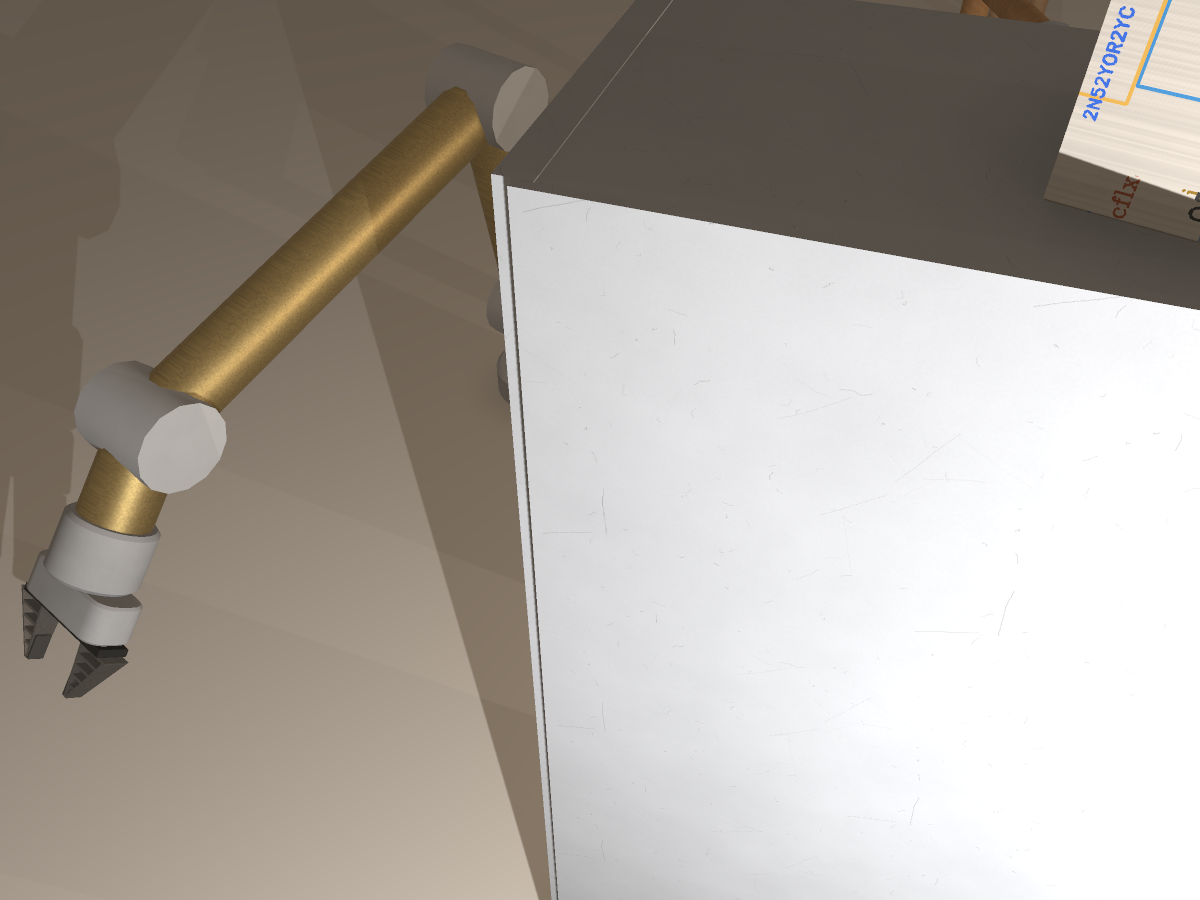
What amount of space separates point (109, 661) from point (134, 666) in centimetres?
16.0

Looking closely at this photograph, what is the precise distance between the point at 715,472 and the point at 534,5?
172.3 cm

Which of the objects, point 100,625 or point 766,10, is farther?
point 100,625

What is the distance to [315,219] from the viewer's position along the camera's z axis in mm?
739

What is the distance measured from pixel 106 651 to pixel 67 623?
3.4cm

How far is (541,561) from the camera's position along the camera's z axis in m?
0.368

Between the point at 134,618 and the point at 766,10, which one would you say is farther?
the point at 134,618

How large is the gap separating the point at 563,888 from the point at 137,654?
455 mm

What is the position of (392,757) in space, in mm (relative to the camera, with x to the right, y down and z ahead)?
(-157, 233, 769)

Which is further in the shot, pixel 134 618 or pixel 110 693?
pixel 110 693

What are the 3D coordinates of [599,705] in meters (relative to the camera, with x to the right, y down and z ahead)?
(0.000, 0.106, 0.423)

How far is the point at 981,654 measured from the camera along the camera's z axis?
32.4cm

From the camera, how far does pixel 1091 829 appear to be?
1.206 feet

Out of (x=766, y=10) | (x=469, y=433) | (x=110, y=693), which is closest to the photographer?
(x=766, y=10)

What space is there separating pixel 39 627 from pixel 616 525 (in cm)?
56.4

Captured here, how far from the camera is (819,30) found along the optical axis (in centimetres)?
33.4

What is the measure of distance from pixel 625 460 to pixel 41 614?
0.579 metres

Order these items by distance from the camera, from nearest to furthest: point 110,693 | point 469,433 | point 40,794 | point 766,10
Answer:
point 766,10
point 40,794
point 110,693
point 469,433

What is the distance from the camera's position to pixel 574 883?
558 millimetres

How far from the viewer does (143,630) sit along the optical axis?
853 mm

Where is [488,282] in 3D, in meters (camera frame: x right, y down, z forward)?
(-0.133, -0.200, 1.212)

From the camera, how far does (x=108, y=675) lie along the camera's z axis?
2.275 ft

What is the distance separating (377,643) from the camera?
2.767ft
